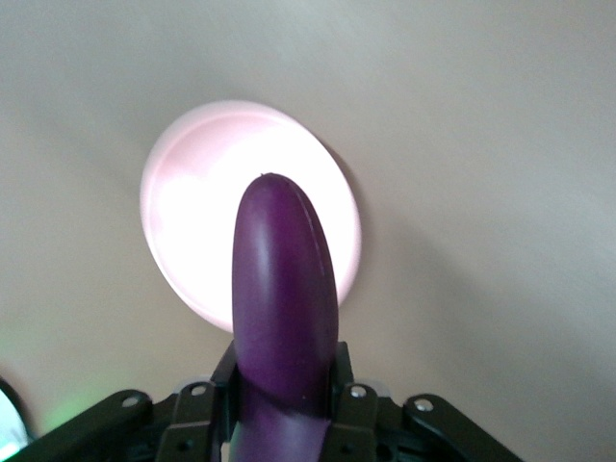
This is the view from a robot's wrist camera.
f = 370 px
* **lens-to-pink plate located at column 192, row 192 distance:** 34.5 cm
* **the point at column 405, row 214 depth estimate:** 30.4 cm
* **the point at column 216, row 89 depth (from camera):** 32.3 cm
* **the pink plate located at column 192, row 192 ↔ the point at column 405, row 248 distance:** 19.8 cm
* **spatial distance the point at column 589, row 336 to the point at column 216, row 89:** 36.5 cm
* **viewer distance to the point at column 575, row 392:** 30.1 cm
